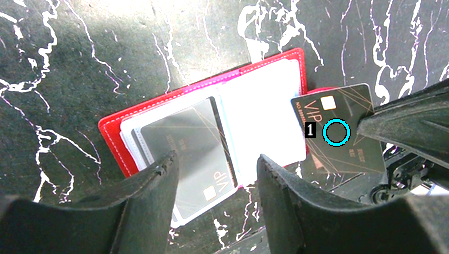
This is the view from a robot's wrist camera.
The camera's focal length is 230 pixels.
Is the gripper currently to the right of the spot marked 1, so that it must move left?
no

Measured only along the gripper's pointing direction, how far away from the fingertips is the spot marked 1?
~3.1 centimetres

